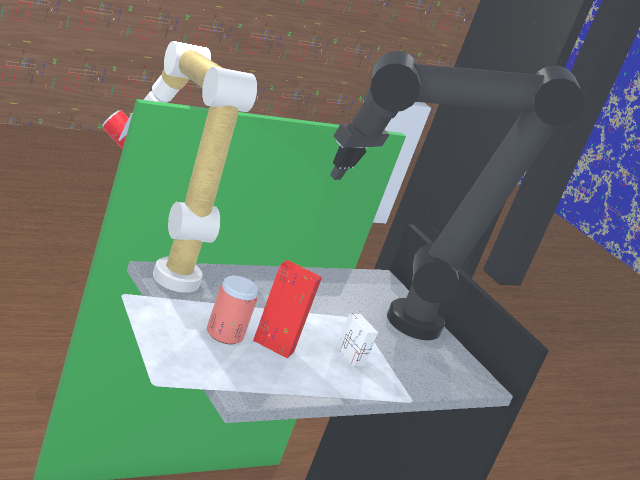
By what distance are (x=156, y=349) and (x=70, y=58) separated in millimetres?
2975

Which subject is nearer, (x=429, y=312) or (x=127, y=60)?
(x=429, y=312)

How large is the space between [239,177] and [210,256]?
0.733 ft

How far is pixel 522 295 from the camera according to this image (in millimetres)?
4961

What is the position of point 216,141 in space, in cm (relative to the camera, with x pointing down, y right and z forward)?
(-20.4, -21.4, 221.8)

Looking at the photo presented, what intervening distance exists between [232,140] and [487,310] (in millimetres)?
718

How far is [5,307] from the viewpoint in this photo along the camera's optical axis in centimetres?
348.0

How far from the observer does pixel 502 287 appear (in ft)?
16.297

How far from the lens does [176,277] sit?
2.311 m

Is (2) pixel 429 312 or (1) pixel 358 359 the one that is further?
(2) pixel 429 312

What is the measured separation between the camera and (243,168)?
2.582 meters

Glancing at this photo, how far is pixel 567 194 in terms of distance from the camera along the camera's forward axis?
241.34 inches

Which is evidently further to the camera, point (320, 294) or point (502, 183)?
point (320, 294)

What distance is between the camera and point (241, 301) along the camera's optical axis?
7.077ft

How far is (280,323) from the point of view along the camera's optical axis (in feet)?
7.255

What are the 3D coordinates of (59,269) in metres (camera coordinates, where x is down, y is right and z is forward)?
(0.105, -0.924, 3.805)

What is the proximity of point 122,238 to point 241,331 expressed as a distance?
48.2 cm
